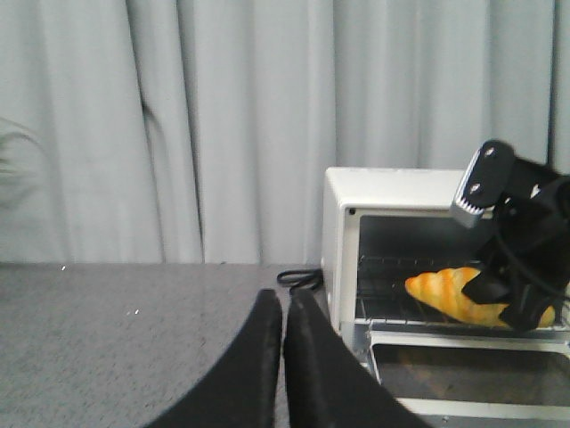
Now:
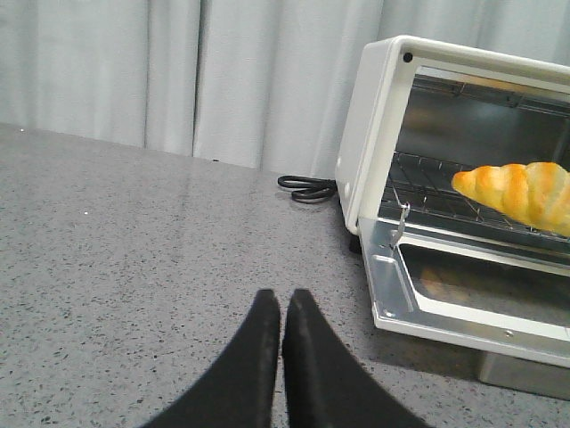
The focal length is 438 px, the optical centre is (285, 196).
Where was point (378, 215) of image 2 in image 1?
[355, 317]
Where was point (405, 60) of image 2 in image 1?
[351, 213]
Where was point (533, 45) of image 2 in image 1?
[464, 133]
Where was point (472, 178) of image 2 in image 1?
[417, 285]
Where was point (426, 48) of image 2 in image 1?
[363, 206]
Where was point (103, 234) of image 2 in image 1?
[154, 373]
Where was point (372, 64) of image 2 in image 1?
[332, 199]
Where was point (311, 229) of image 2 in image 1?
hidden
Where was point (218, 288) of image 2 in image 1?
hidden
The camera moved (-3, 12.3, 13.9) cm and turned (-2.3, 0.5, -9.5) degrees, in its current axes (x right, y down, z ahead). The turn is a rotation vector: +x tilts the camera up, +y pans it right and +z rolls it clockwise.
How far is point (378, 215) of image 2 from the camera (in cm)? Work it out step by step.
Same point in image 1: (355, 317)
Lens distortion: small
With the camera's turn undone = (355, 317) rotated by (2.3, -0.5, 9.5) degrees = (331, 308)
Parallax in y = 308 - 215 = 93 px
Pixels from centre = 308 - 196 = 112 px
Depth = (focal length × move down - pixels from centre × move ahead) / parallax = (438 × 12.3 - 112 × 13.9) / 93 = (5387.4 - 1556.8) / 93 = 3830.6 / 93 = 41.2 cm
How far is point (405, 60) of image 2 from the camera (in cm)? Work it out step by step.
Same point in image 1: (351, 213)
Lens distortion: small
With the camera's turn undone = (351, 213) rotated by (2.3, -0.5, 9.5) degrees = (345, 206)
Parallax in y = 206 - 60 = 146 px
Pixels from centre = 206 - 196 = 10 px
Depth = (focal length × move down - pixels from centre × move ahead) / parallax = (438 × 12.3 - 10 × 13.9) / 146 = (5387.4 - 139) / 146 = 5248.4 / 146 = 35.9 cm
